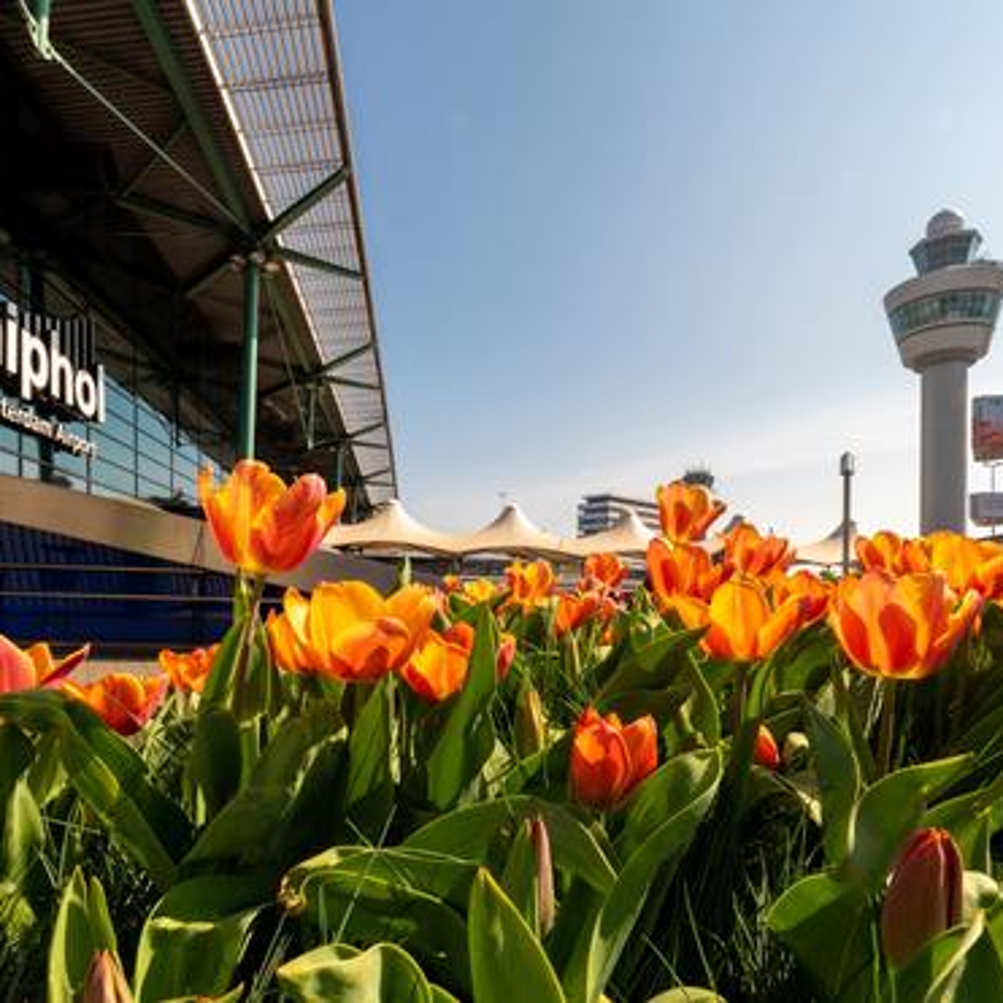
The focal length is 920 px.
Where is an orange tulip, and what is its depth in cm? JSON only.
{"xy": [268, 517], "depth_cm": 49.5}
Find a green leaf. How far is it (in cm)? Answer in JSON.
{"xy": [504, 825], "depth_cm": 44.8}
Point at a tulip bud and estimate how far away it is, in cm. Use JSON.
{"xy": [923, 896], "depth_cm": 40.3}
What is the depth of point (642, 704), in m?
0.50
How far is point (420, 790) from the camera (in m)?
0.48
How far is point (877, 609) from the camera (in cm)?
46.5
